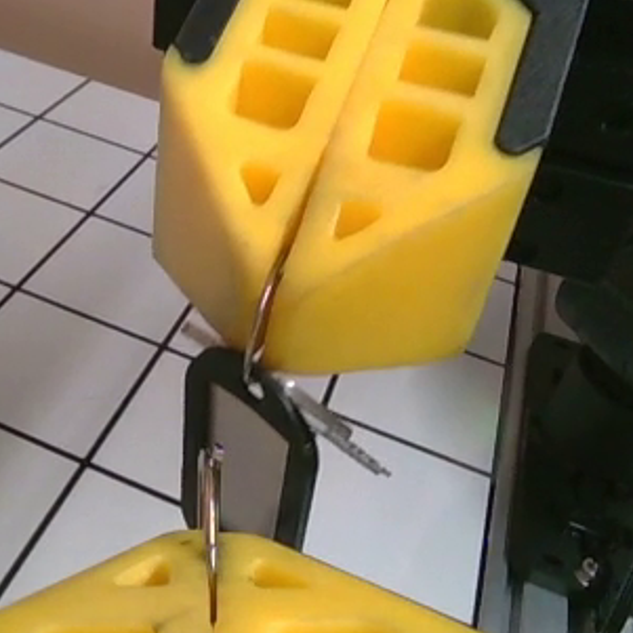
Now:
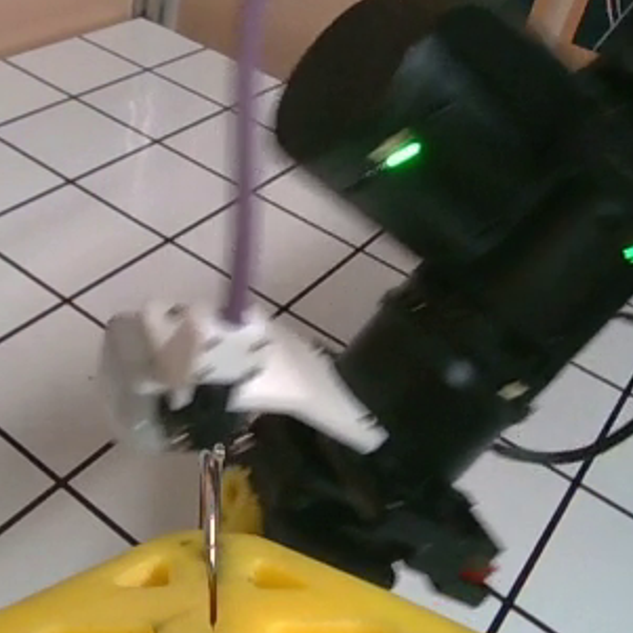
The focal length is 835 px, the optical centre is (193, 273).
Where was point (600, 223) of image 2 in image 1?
moved
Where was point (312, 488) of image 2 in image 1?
moved
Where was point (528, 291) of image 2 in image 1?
moved
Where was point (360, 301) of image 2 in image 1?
[98, 267]
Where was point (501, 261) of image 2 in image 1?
moved
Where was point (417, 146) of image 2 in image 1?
moved
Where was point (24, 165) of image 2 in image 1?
out of view
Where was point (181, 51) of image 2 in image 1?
out of view
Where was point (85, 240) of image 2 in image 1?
out of view
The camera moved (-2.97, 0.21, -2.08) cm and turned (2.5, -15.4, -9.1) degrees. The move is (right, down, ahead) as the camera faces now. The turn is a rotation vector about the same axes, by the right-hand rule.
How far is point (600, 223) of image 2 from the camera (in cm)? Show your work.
Same point in image 1: it moved, so can't triangulate
Depth by eye ≈ 23.6 cm
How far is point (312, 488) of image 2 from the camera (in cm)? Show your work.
Same point in image 1: it moved, so can't triangulate
Depth by eye ≈ 26.3 cm
